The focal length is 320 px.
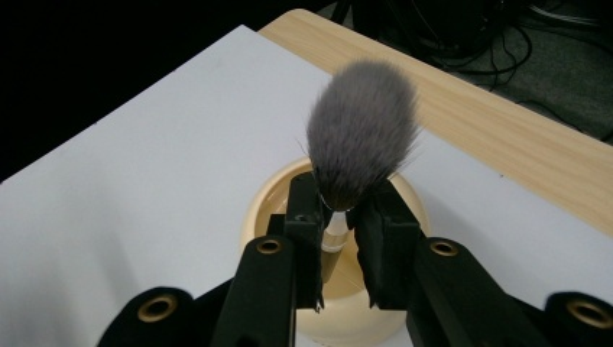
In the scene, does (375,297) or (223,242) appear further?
(223,242)

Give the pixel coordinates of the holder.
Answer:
[263,210]

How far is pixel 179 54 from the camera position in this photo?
0.688 metres

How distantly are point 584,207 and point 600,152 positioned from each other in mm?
62

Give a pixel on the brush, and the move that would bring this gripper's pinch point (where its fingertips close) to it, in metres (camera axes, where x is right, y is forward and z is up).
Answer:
(362, 136), offset (0.004, -0.040, 0.015)

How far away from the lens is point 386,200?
0.084 metres

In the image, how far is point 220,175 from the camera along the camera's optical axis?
32.3cm

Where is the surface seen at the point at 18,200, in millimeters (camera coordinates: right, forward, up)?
(-335, 363, -31)

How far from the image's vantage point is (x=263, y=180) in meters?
0.309

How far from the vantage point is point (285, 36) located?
47.2 cm

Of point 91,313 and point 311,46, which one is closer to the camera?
point 91,313

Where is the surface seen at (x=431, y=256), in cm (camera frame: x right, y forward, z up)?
(2.6, 6.6, -1.8)

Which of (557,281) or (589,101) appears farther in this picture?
(589,101)

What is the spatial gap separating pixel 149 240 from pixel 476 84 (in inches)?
51.97

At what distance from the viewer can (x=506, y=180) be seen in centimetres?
25.8

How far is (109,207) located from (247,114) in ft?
0.585

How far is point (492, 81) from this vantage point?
123.1 centimetres

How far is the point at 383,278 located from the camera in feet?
0.250

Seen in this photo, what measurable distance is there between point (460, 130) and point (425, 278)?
0.297 meters
